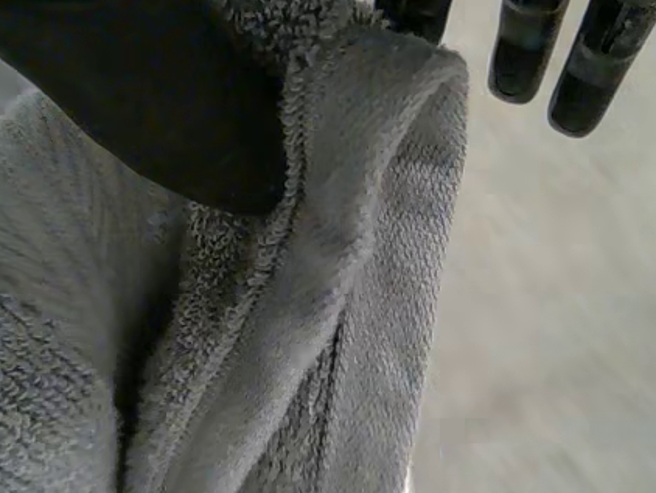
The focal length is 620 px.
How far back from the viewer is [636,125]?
0.618m

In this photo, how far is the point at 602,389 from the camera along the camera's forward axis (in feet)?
1.763

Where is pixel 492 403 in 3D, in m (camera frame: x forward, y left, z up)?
(0.581, -0.157, -0.151)

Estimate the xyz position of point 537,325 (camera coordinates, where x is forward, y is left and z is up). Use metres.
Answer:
(0.589, -0.203, -0.077)

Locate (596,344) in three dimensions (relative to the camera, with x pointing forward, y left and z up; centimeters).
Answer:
(55.5, -24.6, -9.0)

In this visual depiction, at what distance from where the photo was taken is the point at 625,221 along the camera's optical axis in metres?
0.585

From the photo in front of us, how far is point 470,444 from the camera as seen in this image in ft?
1.892

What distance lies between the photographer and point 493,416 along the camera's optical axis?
57.6 centimetres

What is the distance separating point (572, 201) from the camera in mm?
620

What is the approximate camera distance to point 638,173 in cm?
59.7

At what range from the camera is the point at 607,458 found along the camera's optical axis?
51.5 cm

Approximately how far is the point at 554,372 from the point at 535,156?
0.775ft

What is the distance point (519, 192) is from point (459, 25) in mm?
265

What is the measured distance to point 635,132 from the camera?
24.22 inches
